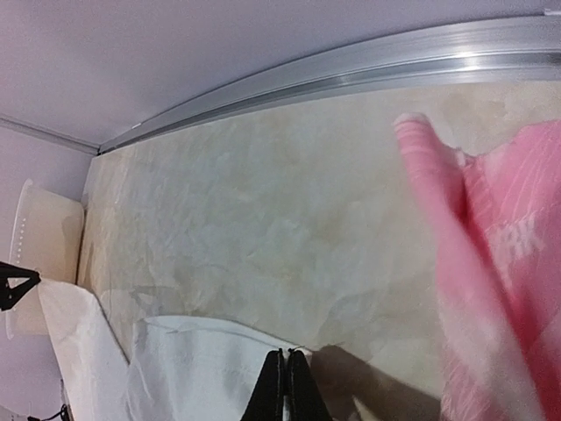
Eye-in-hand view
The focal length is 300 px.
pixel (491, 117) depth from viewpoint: 0.08 meters
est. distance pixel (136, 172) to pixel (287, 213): 0.25 meters
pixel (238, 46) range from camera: 0.17 meters
